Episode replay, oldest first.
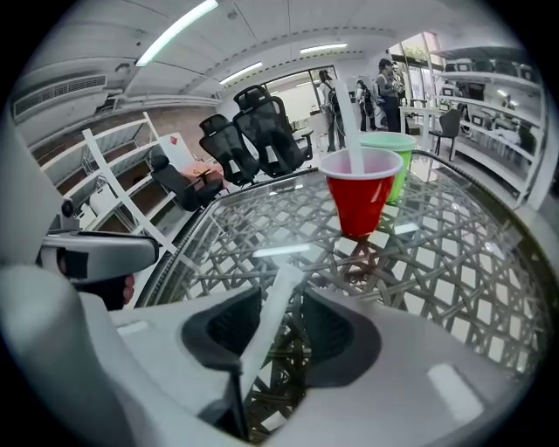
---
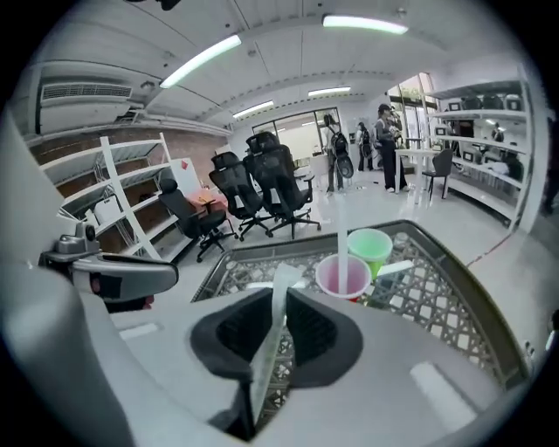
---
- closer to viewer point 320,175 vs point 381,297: point 381,297
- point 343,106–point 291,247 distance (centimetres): 562.5
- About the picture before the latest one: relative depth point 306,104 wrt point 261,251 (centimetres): 346.6
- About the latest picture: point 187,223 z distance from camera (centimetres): 140.8
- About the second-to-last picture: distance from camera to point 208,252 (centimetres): 22.4
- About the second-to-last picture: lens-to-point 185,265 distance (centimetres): 20.9
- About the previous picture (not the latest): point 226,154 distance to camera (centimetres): 133.9
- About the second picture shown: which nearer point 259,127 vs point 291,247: point 291,247
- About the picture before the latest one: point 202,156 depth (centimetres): 311.1
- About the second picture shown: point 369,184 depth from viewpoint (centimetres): 255.4
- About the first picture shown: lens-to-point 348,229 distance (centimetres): 13.6
